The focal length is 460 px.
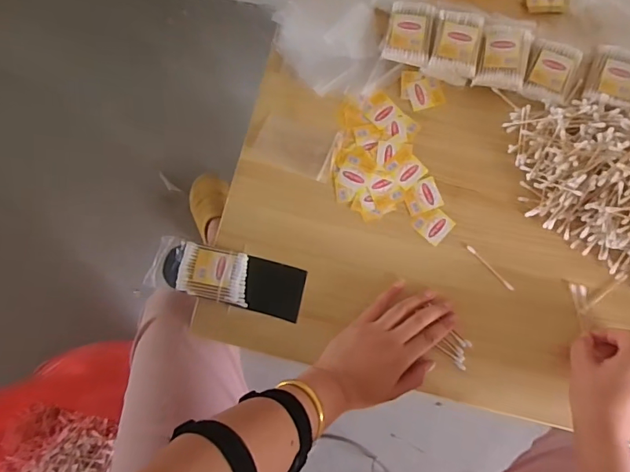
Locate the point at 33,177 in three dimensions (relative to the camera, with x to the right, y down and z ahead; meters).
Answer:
(-0.526, -0.109, 0.907)

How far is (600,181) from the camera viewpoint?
0.49 metres

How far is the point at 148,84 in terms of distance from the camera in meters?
1.19

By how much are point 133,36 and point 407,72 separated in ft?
2.72

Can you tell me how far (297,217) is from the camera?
22.19 inches

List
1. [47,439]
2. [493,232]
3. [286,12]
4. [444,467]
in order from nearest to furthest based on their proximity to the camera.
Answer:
1. [493,232]
2. [286,12]
3. [47,439]
4. [444,467]

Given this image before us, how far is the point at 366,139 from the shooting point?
0.57m

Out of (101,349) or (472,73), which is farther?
(101,349)

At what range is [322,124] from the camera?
1.958ft

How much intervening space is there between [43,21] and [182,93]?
0.33 m

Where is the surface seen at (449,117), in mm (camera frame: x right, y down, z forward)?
(168, -147, 571)

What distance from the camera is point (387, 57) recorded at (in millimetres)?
572

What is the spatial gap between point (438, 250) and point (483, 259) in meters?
0.05

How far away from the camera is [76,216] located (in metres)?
1.02

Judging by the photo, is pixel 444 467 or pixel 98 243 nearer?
pixel 444 467

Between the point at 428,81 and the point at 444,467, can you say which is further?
the point at 444,467

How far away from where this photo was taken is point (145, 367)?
0.57 meters

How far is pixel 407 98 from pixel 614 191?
0.26m

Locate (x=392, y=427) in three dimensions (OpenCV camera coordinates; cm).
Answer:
(17.0, 41.7, 98.2)

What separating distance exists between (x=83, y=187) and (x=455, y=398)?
2.922 ft

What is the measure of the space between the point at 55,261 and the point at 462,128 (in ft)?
2.72

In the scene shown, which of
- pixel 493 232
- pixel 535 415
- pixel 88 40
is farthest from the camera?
pixel 88 40

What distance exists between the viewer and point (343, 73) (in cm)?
58.5
